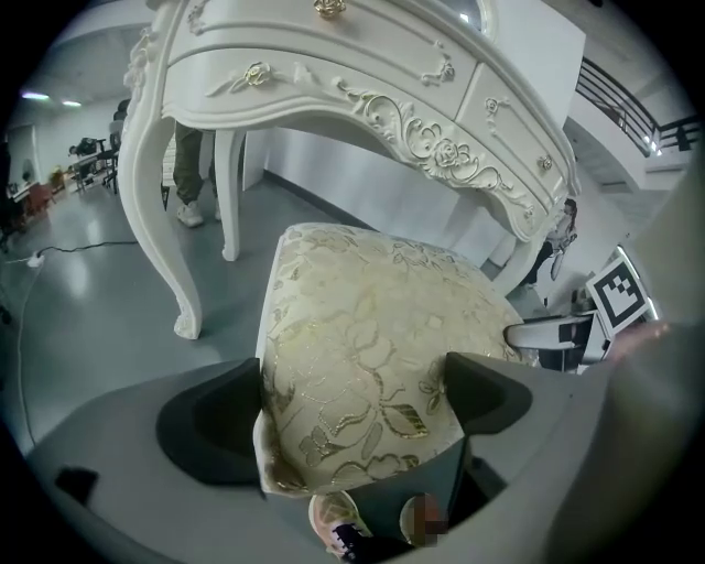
<question>Which is the closer of the two, point (362, 350) or point (405, 180)?</question>
<answer>Point (362, 350).</answer>
<question>Quick sanity check: point (275, 208) more than 50 cm out from the camera?</question>
<answer>Yes.</answer>
<question>Tell me the depth offset from point (313, 360) to point (239, 171).</question>
<answer>Around 106.5 cm.</answer>
